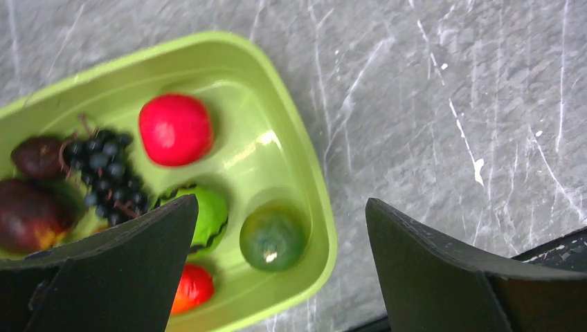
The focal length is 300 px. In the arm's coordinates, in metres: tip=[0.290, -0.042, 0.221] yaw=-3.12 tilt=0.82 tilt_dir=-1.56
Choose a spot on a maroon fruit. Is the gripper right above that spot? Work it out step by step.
Maroon fruit: pixel (28, 215)
Spot straight below the gripper: (286, 171)
Error right in the image ≈ -0.260 m
Error up in the image ≈ -0.043 m
Image right, in the arm's axes = (cos(yaw), sin(yaw)) = (cos(-3.12), sin(-3.12)) = (-1.000, -0.022)
Image up, in the arm's axes = (-sin(yaw), cos(yaw)) = (0.022, -1.000)
Move = error right × image right + error up × image up = -0.260 × (-1.000, -0.022) + (-0.043) × (0.022, -1.000) = (0.259, 0.049) m
Target = tip + move = (0.290, -0.042) + (0.259, 0.049) = (0.549, 0.007) m
Length of the move = √(0.259² + 0.049²) = 0.264 m
Lined up (within 0.02 m)? 0.264 ≥ 0.02, so no
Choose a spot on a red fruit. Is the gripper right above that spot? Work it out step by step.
Red fruit: pixel (174, 128)
Spot straight below the gripper: (286, 171)
Error right in the image ≈ -0.106 m
Error up in the image ≈ 0.044 m
Image right, in the arm's axes = (cos(yaw), sin(yaw)) = (cos(-3.12), sin(-3.12)) = (-1.000, -0.022)
Image up, in the arm's axes = (-sin(yaw), cos(yaw)) = (0.022, -1.000)
Move = error right × image right + error up × image up = -0.106 × (-1.000, -0.022) + 0.044 × (0.022, -1.000) = (0.107, -0.042) m
Target = tip + move = (0.290, -0.042) + (0.107, -0.042) = (0.397, -0.084) m
Length of the move = √(0.107² + (-0.042)²) = 0.115 m
Lined up (within 0.02 m)? 0.115 ≥ 0.02, so no
